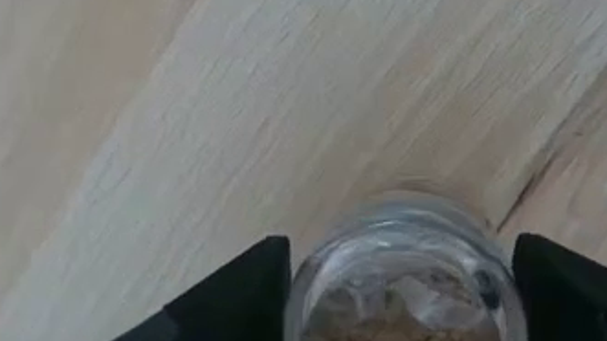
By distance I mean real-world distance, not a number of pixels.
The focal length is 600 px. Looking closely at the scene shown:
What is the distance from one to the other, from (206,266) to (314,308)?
65mm

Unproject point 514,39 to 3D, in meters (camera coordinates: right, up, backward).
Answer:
(0.047, 0.029, -0.128)

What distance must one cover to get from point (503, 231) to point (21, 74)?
21.1cm

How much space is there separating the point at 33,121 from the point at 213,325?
0.347 ft

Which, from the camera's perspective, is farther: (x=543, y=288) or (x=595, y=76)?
(x=595, y=76)

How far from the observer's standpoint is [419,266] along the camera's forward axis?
8.7 cm

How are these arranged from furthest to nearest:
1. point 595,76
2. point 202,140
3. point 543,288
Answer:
point 202,140, point 595,76, point 543,288

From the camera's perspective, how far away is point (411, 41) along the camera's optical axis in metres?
0.13

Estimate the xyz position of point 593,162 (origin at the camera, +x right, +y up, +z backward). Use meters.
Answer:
(0.133, 0.004, -0.262)

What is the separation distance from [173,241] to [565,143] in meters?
0.19

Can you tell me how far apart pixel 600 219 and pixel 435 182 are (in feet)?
0.55

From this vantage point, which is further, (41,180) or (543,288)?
(41,180)

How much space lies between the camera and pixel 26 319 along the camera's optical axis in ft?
0.54

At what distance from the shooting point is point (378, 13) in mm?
134

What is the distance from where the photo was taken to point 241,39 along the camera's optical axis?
0.465 feet

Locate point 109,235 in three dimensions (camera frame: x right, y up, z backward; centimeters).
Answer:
(-4.9, -1.6, -15.5)

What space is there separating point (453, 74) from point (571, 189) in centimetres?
16.4

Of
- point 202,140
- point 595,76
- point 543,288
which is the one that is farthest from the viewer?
point 202,140

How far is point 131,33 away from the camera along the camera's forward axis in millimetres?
148

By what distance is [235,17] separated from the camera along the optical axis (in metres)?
0.14

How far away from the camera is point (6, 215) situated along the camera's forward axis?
0.16m

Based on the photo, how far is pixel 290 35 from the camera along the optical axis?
0.14m

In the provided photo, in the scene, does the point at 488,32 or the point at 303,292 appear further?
the point at 488,32
